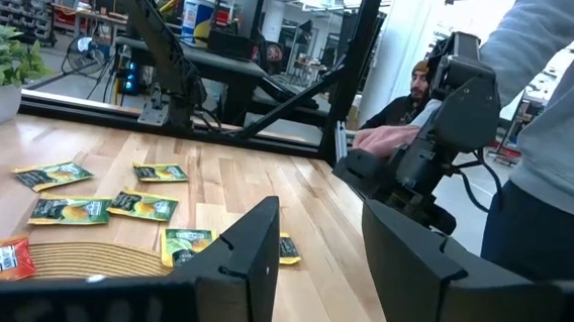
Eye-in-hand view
### Given the gripper's current pointing direction, how far ahead of the fingertips is the green sachet at <61, 209>?
[A] 0.126 m
[B] 0.065 m
[C] 0.479 m
[D] 0.246 m
D

### Should the jaws be shifted right to match up with the green sachet at <61, 209>?
[A] No
[B] Yes
A

